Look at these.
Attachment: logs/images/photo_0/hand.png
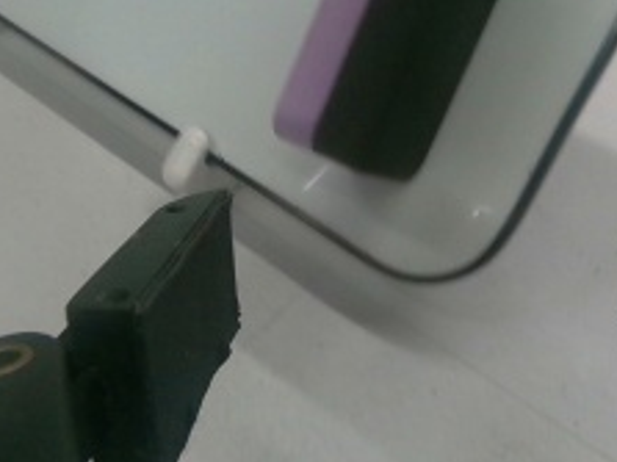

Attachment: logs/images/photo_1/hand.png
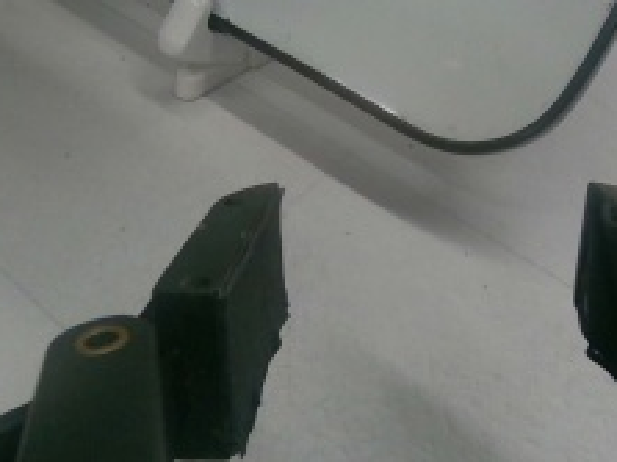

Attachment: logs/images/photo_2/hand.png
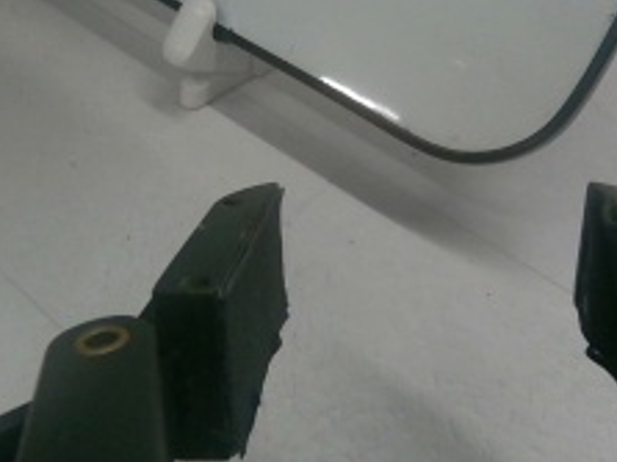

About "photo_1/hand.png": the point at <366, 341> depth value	149 millimetres
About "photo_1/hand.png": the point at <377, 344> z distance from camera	149 millimetres
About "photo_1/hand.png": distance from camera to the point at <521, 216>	173 millimetres
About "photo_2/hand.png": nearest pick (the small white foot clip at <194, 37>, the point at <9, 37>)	the small white foot clip at <194, 37>
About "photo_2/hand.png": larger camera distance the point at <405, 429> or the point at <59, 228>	the point at <59, 228>
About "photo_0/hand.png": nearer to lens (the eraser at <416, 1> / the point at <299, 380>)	the eraser at <416, 1>
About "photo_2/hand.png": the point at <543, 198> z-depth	181 millimetres
